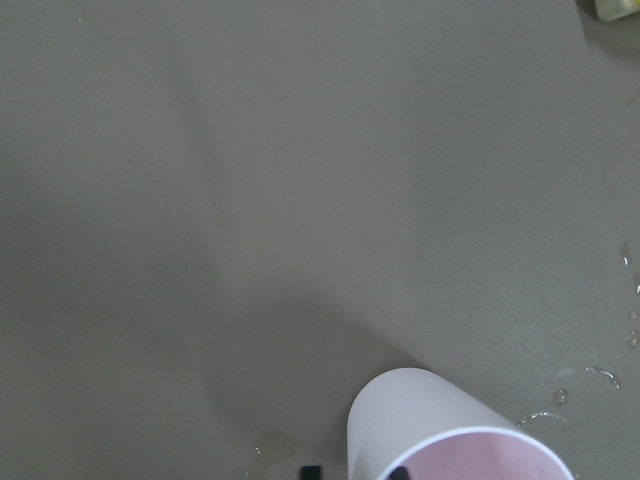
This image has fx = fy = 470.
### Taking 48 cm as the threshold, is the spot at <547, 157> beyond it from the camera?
No.

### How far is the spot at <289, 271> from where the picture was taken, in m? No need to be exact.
0.22 m.

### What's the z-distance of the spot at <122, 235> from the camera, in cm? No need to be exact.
21 cm.

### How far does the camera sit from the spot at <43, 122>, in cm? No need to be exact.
20 cm.

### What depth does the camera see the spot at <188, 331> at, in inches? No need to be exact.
9 in.

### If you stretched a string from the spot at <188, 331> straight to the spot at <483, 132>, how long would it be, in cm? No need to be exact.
17 cm.

